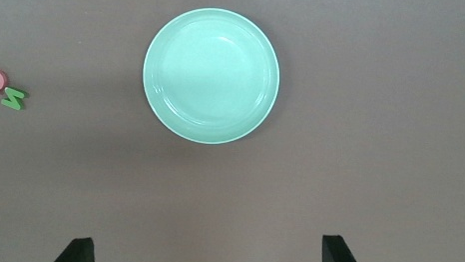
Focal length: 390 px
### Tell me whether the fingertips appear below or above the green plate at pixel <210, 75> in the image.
below

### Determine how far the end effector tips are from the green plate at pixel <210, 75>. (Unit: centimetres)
42.9

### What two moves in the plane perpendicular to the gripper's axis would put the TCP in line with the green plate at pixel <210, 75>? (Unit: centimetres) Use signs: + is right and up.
[-2.1, 5.1]

